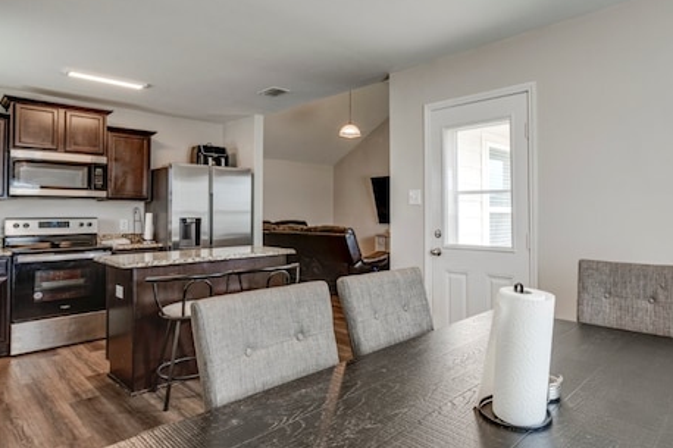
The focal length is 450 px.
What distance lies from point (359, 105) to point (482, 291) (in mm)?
5441

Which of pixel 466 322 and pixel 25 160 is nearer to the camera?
pixel 466 322

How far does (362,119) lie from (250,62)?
5.00 meters

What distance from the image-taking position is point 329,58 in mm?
3327

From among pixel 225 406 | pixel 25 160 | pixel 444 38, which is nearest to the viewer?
pixel 225 406

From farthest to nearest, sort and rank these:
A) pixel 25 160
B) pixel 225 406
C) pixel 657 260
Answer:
1. pixel 25 160
2. pixel 657 260
3. pixel 225 406

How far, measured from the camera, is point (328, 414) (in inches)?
41.4

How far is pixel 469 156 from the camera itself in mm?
3119

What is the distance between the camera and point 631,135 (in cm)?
230

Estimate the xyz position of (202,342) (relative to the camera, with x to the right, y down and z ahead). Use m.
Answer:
(-0.33, 0.30, 1.20)

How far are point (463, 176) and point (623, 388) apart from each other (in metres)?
2.17

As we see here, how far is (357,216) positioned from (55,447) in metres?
7.20

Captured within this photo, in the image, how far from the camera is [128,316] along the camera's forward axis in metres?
3.09

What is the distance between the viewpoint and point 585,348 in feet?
4.80

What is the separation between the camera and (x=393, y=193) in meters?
3.65

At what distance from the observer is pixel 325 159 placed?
9.51 meters

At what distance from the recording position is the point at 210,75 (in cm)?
387

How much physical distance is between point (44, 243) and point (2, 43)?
6.52 feet

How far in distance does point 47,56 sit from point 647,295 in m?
4.09

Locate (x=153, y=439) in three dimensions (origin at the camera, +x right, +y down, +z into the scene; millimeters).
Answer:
(-358, 427, 966)

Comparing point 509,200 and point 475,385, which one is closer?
point 475,385

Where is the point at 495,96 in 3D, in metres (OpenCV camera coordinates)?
(1.09, -0.87, 2.92)

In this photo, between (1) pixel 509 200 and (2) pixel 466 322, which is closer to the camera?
(2) pixel 466 322
